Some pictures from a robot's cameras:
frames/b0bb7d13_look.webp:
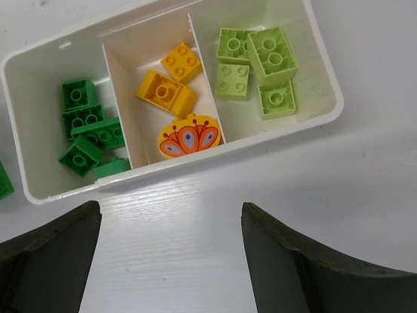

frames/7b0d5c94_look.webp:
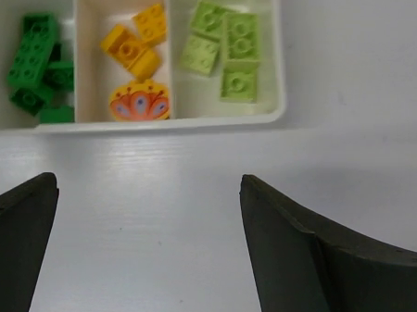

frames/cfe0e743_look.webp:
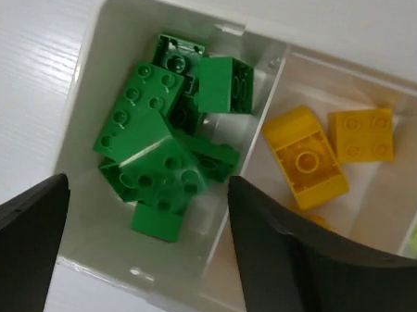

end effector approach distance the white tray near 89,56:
0.059m
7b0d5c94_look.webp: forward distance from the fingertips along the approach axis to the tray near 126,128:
0.110m
